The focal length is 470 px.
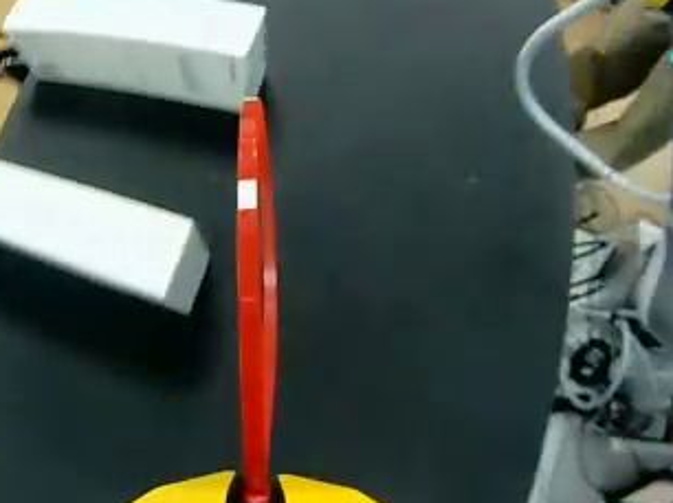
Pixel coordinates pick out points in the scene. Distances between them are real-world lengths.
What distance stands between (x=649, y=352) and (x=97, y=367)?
1.212m

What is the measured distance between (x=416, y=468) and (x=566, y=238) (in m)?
0.313

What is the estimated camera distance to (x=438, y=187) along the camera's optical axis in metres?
0.495

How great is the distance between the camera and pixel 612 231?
1.200 metres

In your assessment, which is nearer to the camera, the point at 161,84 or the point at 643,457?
the point at 161,84

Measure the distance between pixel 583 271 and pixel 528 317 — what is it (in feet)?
2.942

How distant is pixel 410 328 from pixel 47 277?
370mm

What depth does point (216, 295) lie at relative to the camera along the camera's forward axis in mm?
430

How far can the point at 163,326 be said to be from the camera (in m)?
0.414

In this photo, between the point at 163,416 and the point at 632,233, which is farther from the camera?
the point at 632,233

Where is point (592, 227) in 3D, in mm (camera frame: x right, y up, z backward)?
(842, 88, -1359)

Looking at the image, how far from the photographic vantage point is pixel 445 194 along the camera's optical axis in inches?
19.47

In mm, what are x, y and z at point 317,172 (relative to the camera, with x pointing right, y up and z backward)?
(-18, 82, -478)

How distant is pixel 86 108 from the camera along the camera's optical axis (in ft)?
1.503

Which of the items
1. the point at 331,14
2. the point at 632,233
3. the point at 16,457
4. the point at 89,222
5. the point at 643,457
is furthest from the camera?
the point at 632,233

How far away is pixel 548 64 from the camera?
1.884ft

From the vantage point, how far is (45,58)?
1.354 ft
